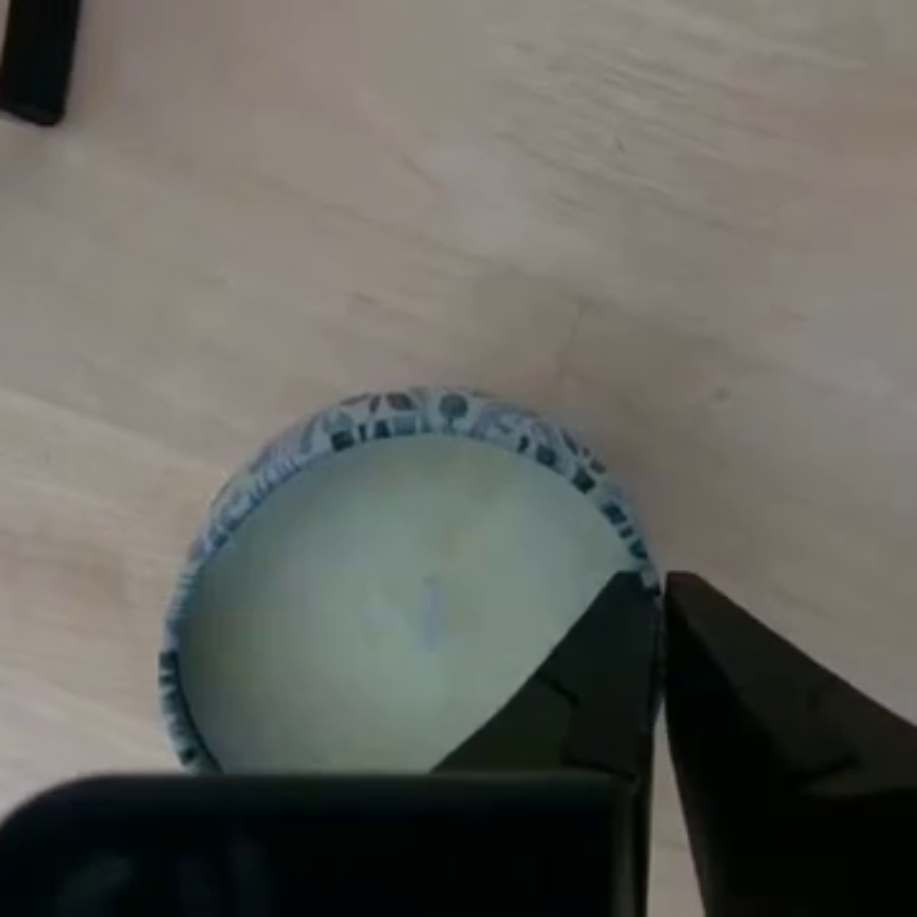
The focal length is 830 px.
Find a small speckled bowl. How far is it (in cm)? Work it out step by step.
Location: (421, 533)
Opposite edges: (174, 742), (569, 433)
Apparent span = √((569 − 174)² + (742 − 433)²) = 502 px
Real span ≈ 6.0 cm
Depth = focal length × real span ÷ apparent span = 830 × 6.0 ÷ 502 = 9.9 cm
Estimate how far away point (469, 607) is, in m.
0.102
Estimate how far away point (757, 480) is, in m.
0.132
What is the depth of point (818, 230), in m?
0.127
